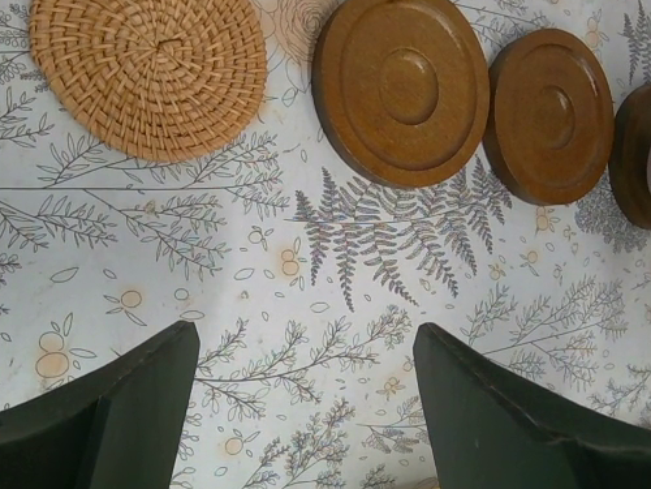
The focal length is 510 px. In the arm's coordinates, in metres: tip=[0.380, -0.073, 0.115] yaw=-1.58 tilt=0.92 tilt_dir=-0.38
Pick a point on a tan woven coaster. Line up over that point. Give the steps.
Tan woven coaster: at (147, 43)
Going straight down, the gripper lands at: (211, 300)
Offset right in the image ≈ -0.030 m
Offset up in the image ≈ 0.114 m
Image right, in the arm's axes = (cos(yaw), sin(yaw)) = (cos(-1.58), sin(-1.58)) = (-0.009, -1.000)
Image up, in the arm's axes = (-sin(yaw), cos(yaw)) = (1.000, -0.009)
Move = offset right × image right + offset up × image up = -0.030 × (-0.009, -1.000) + 0.114 × (1.000, -0.009) = (0.114, 0.029) m
New position = tip + move = (0.380, -0.073) + (0.114, 0.029) = (0.494, -0.044) m
Length of the move = √(0.114² + 0.029²) = 0.118 m
Lined up to begin with (within 0.02 m)? 0.118 ≥ 0.02, so no
